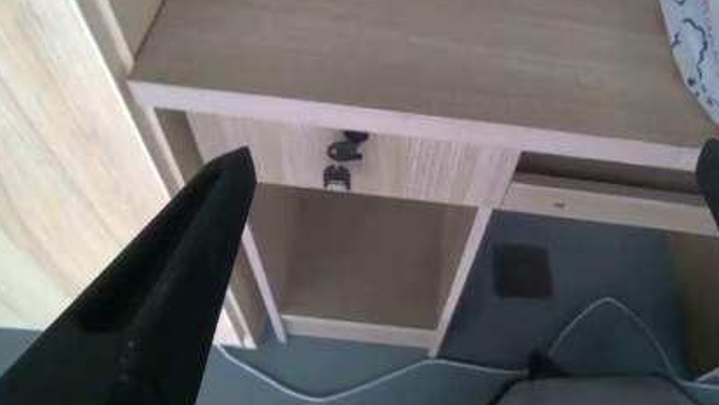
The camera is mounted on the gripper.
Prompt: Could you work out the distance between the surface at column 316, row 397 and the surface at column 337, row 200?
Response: approx 15 in

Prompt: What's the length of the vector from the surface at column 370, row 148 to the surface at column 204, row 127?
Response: Looks like 6 in.

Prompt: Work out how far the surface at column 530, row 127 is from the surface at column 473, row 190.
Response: About 5 in, straight-line.

